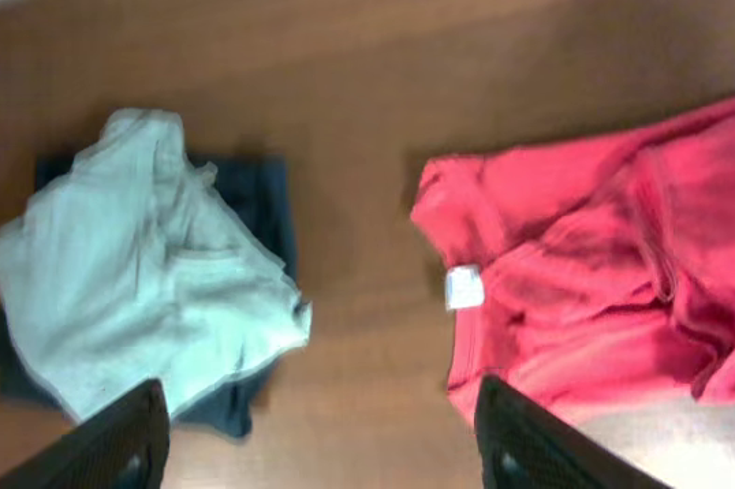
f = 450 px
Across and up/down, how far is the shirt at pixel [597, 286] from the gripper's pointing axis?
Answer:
0.221 m to the right, 0.115 m down
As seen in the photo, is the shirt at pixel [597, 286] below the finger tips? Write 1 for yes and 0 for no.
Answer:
0
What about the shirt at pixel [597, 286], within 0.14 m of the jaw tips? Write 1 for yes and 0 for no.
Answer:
0
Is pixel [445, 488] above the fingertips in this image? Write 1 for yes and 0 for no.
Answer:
0
